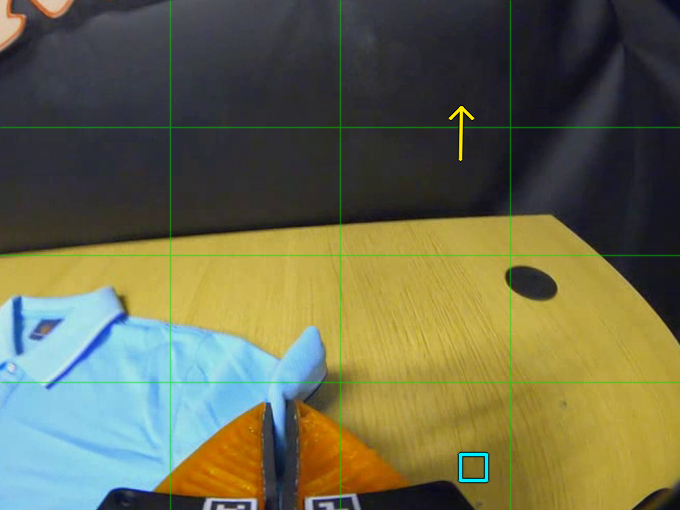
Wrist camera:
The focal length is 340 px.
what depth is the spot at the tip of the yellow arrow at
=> 32.7 centimetres
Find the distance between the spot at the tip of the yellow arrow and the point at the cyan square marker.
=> 37.6 centimetres
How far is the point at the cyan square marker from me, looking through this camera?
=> 14.1 centimetres
